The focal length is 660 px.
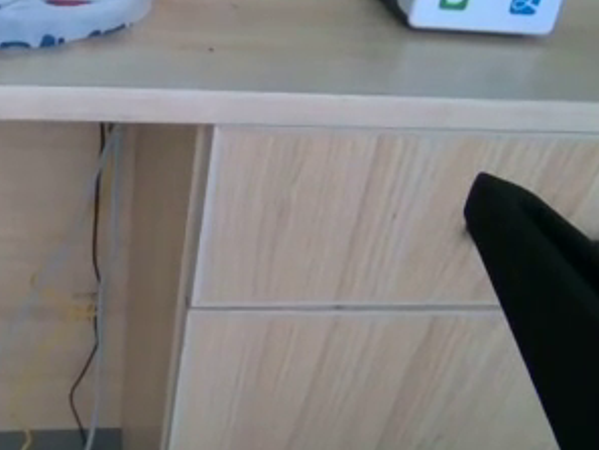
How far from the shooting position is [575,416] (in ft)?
0.35

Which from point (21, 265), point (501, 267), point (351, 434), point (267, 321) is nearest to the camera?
point (501, 267)

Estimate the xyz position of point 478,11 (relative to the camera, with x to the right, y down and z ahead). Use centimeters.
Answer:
(10.6, -12.9, 42.8)

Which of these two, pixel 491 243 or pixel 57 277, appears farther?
pixel 57 277

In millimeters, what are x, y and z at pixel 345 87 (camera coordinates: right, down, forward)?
(23, -69, 347)

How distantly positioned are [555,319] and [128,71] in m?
0.26

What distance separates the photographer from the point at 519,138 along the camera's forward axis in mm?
383

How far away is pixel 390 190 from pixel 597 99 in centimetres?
11.4

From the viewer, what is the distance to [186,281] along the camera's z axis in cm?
40.6

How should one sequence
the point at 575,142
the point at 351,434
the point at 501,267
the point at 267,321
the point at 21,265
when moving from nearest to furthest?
the point at 501,267
the point at 575,142
the point at 267,321
the point at 351,434
the point at 21,265

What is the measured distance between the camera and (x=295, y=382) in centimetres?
48.3

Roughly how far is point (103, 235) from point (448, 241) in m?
0.58

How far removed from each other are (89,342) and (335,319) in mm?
687

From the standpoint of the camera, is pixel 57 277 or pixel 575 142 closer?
pixel 575 142

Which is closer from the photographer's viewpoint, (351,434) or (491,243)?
(491,243)

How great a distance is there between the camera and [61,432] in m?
1.13

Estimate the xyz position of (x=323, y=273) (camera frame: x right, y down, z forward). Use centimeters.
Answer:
(1.4, 3.0, 41.7)

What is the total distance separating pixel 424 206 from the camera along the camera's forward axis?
0.40 metres

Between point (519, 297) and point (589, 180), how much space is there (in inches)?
12.62

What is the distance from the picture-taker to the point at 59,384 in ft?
3.53

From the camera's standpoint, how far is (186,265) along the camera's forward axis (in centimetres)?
39.8

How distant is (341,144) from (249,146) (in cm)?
4.9

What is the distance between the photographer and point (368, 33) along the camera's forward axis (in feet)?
1.37
